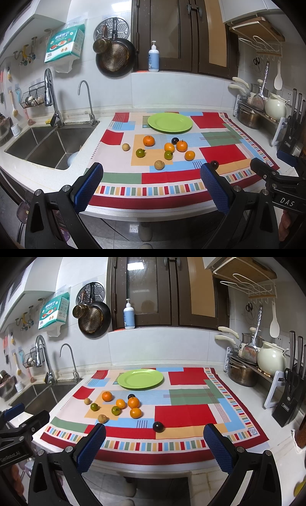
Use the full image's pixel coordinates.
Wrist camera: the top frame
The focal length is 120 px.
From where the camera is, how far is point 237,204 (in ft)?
0.152

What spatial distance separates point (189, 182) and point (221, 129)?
1.280ft

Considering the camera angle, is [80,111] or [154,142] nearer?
[154,142]

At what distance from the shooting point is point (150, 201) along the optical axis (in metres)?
0.232

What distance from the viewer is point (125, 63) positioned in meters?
0.515

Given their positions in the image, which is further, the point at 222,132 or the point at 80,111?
the point at 80,111

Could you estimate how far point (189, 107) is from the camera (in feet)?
2.238

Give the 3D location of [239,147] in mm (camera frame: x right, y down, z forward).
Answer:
(369, 72, 393)

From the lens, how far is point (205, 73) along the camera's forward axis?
25.46 inches

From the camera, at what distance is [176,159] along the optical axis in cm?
35.8

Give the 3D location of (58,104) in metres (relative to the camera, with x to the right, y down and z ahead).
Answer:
(-0.654, -0.183, 0.623)

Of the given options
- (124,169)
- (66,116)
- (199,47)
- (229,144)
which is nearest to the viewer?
(124,169)

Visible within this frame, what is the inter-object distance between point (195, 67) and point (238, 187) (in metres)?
0.747

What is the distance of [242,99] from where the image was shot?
0.622 metres

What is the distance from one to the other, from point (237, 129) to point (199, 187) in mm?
478

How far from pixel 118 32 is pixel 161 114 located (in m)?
0.532

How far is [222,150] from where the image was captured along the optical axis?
38.4 cm

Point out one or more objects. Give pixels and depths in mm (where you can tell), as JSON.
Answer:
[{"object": "empty green plate", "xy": [169, 122], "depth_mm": 584}, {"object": "patchwork cloth", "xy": [220, 153], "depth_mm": 369}, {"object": "steel sink", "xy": [48, 142]}, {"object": "soap bottle", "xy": [153, 58], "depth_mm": 551}]
